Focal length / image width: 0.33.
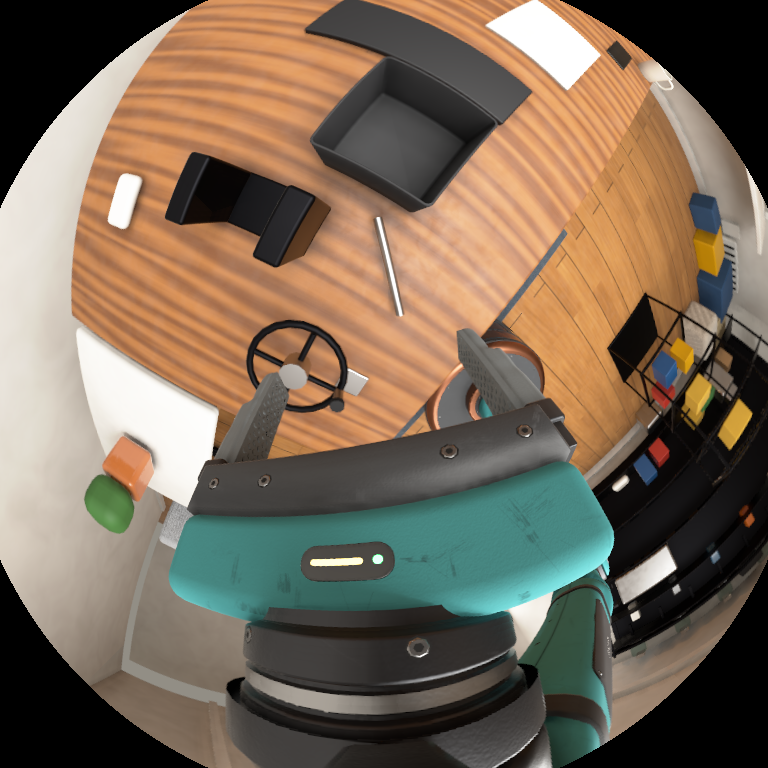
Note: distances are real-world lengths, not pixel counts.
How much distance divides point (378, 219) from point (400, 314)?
0.569 ft

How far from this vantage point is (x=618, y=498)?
1.928 metres

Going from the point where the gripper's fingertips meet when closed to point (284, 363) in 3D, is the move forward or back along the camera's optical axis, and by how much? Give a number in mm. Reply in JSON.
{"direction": "forward", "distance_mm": 194}

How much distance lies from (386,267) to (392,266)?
0.034ft

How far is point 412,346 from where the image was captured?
502mm

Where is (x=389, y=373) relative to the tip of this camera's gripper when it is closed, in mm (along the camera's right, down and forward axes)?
(22, -10, 382)

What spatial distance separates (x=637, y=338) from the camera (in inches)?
54.11

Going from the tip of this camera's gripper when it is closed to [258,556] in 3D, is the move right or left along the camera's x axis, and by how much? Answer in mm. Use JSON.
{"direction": "left", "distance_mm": 18}

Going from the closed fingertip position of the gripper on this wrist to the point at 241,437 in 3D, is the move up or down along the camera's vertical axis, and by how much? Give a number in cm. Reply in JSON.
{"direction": "down", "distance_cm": 3.6}

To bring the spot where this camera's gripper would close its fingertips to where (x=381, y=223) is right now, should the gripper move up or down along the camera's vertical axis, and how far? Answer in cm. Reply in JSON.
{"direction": "up", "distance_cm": 24.7}

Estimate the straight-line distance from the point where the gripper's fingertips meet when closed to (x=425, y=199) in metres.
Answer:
0.316

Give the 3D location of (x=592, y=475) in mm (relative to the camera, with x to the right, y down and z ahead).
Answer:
(2760, 1211, 2420)

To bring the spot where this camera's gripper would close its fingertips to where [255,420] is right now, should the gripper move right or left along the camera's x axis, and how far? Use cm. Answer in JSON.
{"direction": "left", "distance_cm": 5.3}

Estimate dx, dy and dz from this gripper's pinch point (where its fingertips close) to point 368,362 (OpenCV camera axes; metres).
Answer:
(-0.021, -0.032, 0.364)

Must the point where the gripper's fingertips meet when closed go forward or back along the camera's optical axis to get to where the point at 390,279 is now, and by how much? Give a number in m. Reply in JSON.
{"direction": "forward", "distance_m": 0.258}

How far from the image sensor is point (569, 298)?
48.04 inches

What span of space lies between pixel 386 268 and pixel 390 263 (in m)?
0.011

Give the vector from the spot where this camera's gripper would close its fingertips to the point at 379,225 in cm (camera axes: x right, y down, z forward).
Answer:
(0.3, -24.4, 20.4)

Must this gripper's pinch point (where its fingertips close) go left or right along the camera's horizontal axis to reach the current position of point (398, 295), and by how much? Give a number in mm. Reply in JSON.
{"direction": "right", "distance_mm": 36}

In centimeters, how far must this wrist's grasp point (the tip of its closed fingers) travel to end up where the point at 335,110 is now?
32.6
